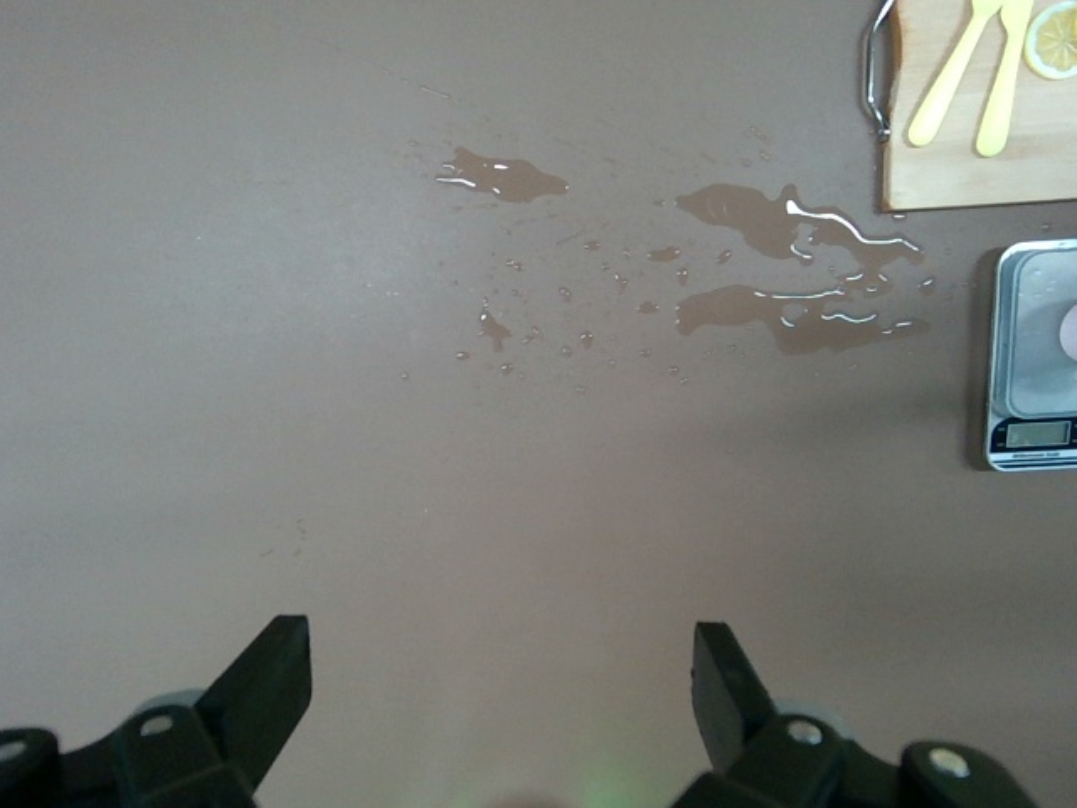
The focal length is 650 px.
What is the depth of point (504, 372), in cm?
61.0
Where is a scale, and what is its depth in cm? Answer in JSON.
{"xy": [1034, 335], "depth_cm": 54.9}
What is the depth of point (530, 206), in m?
0.580
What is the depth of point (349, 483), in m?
0.637
